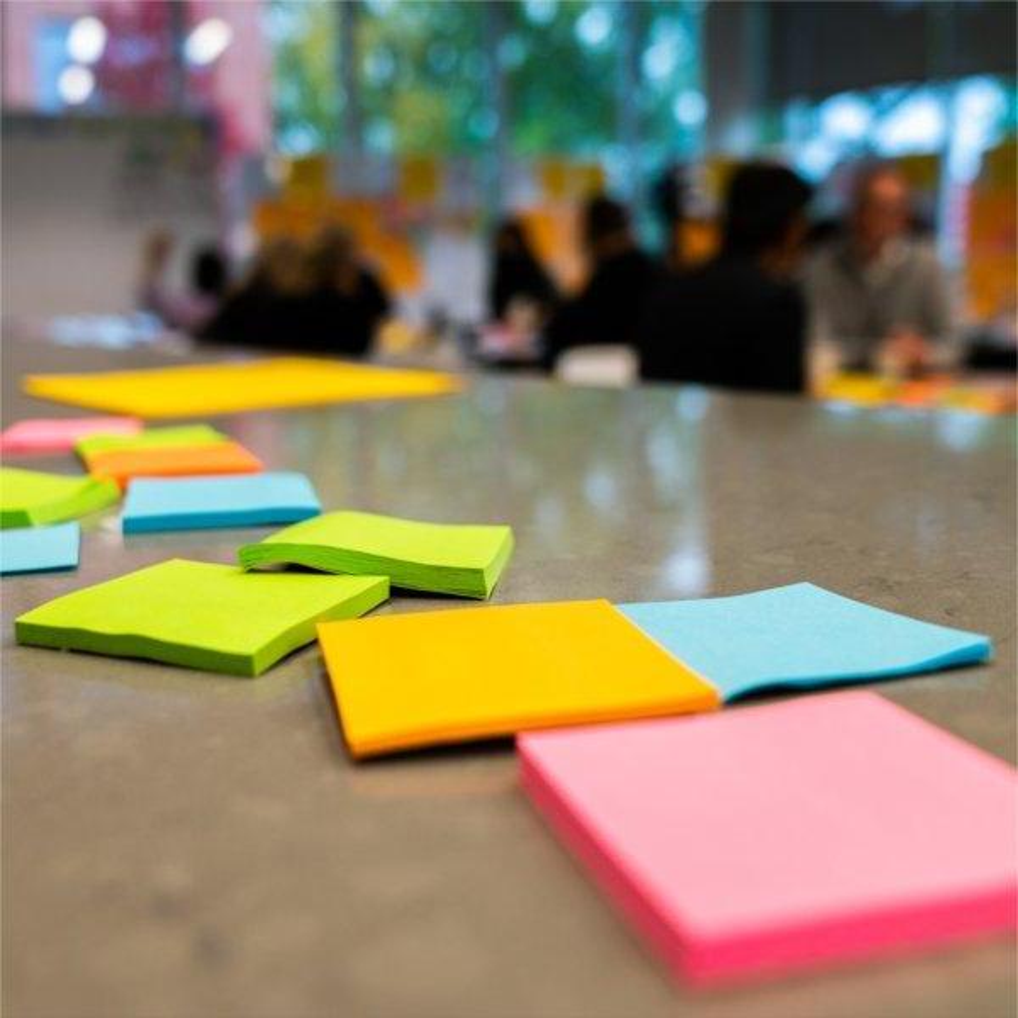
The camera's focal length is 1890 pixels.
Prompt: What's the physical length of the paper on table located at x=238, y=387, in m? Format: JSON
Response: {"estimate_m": 0.240}

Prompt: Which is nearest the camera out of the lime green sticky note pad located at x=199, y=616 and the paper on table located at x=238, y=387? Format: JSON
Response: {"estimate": "lime green sticky note pad"}

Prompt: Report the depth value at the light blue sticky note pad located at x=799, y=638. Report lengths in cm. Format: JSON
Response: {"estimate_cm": 46.7}

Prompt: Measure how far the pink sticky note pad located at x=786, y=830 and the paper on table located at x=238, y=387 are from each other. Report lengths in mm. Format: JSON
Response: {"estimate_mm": 729}

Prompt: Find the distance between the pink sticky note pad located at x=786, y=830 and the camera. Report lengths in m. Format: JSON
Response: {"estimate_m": 0.361}

